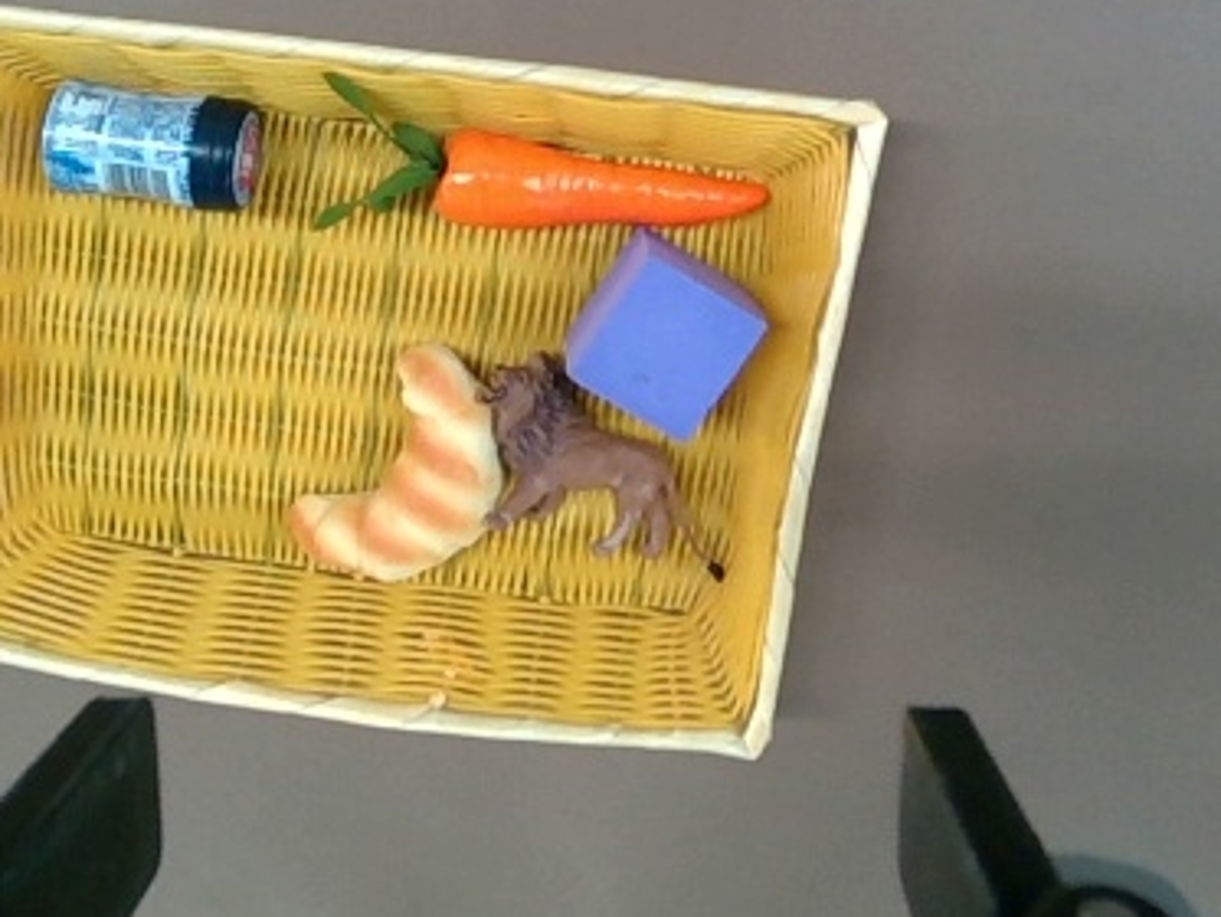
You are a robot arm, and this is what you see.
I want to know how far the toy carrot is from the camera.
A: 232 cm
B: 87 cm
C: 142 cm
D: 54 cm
D
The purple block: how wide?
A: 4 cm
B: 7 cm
B
